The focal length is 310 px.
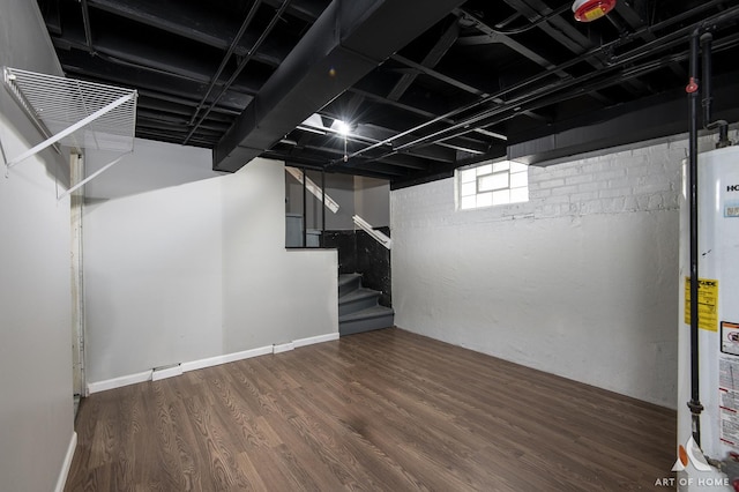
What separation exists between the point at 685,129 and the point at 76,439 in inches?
189

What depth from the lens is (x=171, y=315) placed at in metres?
3.28

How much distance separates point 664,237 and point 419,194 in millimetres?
2776

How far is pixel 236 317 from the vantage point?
3.65 meters

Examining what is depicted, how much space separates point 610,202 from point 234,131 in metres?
3.36

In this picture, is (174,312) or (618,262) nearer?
(618,262)

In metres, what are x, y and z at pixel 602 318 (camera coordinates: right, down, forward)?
(2.07, 0.64, 2.80)

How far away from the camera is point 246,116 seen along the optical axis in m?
2.48

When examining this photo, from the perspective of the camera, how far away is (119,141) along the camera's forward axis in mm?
1847

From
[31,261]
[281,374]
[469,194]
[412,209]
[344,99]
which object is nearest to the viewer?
[31,261]

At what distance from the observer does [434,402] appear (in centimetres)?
261

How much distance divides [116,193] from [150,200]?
0.90ft

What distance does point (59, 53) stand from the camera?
1889mm

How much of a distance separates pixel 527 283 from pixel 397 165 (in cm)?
234

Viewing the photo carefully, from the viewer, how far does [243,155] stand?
2.99 m

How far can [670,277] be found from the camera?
245cm

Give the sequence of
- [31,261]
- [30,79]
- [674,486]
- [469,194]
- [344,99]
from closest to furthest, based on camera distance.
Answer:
[30,79] < [31,261] < [674,486] < [344,99] < [469,194]

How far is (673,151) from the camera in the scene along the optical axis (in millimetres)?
2428

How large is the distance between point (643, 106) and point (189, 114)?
11.6 ft

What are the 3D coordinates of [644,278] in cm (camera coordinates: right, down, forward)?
(225, 27, 257)

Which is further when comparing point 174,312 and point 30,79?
point 174,312

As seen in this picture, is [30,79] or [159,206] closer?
[30,79]

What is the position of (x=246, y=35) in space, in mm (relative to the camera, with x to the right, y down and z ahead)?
(-688, -1180, 1761)
